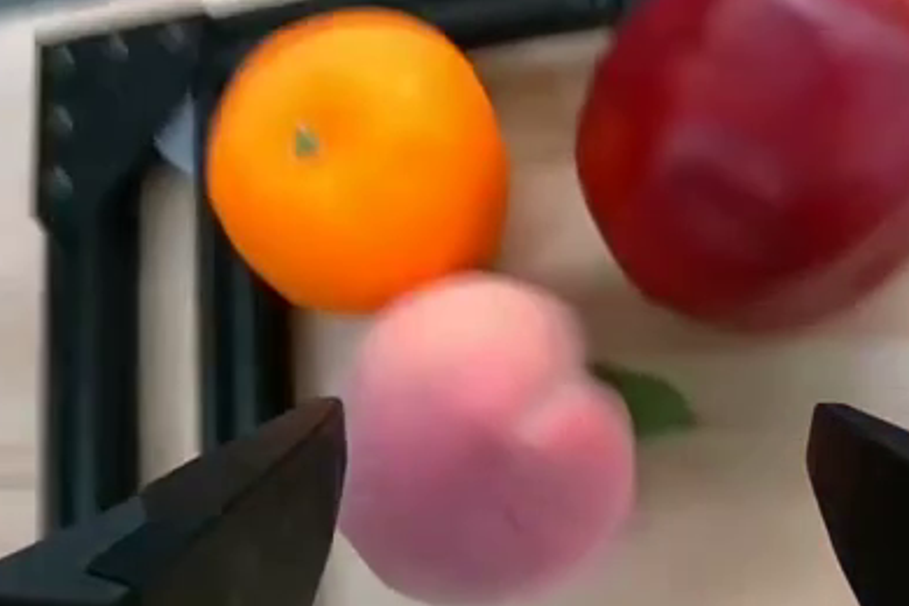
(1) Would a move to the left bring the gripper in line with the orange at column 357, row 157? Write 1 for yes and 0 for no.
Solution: 1
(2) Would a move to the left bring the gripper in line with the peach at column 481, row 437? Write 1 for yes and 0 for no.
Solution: 1
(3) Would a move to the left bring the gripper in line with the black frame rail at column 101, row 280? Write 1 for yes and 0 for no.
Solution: 1
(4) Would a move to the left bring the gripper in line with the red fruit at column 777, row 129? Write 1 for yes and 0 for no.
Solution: 0
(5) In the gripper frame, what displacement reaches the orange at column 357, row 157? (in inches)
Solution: left: 1.9 in / up: 1.2 in / forward: 2.9 in
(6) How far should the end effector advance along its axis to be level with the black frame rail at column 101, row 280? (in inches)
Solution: 4.7 in
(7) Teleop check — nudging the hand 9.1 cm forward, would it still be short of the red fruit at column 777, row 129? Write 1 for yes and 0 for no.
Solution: 0
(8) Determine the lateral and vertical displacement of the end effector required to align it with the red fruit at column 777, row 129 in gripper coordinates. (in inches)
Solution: right: 1.4 in / up: 1.5 in
